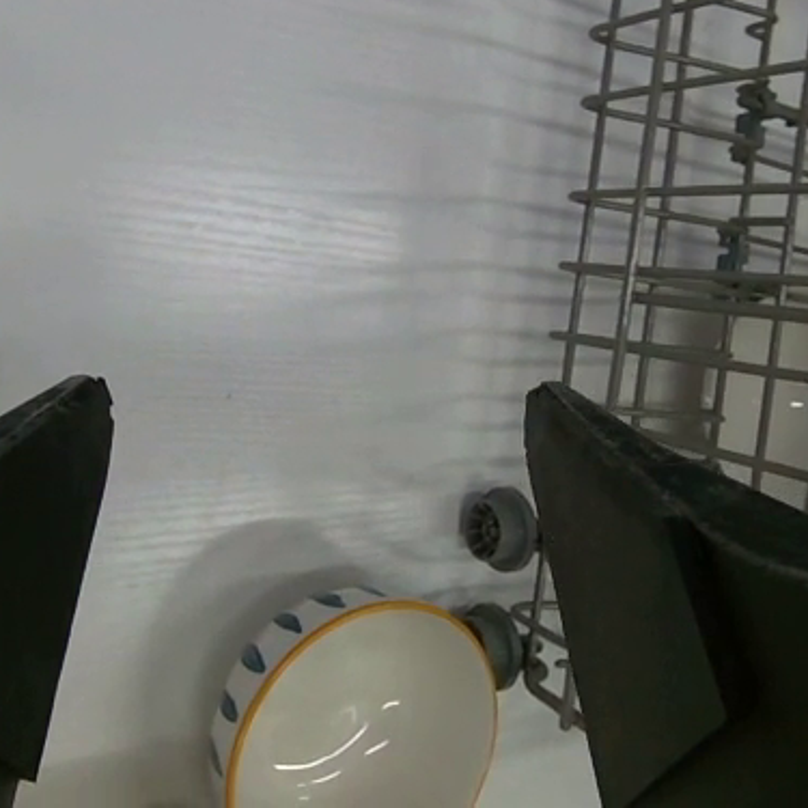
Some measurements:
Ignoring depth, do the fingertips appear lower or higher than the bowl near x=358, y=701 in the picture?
higher
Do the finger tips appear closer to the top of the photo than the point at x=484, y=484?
yes
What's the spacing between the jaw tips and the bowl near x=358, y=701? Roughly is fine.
22 centimetres
